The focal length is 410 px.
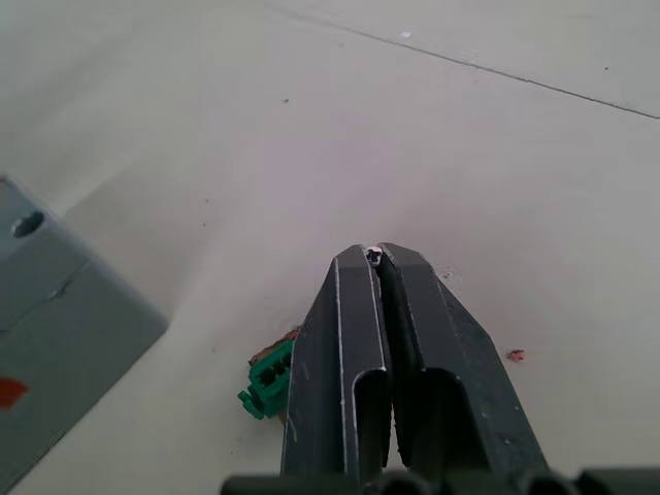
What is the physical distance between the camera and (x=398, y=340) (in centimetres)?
6.8

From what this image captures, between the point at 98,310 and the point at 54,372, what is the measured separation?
21 millimetres

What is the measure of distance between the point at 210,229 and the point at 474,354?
0.133 m

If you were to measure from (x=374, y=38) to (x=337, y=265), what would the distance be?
21.0 centimetres

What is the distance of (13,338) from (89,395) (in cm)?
3.4

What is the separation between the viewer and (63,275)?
0.361 feet

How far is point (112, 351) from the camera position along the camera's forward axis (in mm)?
130

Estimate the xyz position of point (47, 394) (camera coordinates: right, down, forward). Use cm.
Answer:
(-8.4, 4.4, 11.8)

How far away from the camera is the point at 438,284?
0.074 metres

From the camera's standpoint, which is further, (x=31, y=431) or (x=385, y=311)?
(x=31, y=431)

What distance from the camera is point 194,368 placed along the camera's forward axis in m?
0.134

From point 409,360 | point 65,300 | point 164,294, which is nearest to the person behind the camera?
point 409,360

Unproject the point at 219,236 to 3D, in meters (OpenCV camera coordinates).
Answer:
(-0.047, -0.004, 0.168)

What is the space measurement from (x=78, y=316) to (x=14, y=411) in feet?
0.103

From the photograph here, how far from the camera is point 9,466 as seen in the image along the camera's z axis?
0.119 m

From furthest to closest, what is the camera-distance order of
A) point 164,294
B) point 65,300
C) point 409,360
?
point 164,294, point 65,300, point 409,360

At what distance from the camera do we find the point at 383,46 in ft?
0.775

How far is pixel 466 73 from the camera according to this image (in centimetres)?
20.7

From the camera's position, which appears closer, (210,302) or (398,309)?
(398,309)

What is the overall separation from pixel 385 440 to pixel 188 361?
92 millimetres

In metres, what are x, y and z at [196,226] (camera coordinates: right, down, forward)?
(-0.058, -0.008, 0.174)

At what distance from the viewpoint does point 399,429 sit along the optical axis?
67 millimetres

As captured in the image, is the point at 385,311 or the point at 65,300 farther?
the point at 65,300
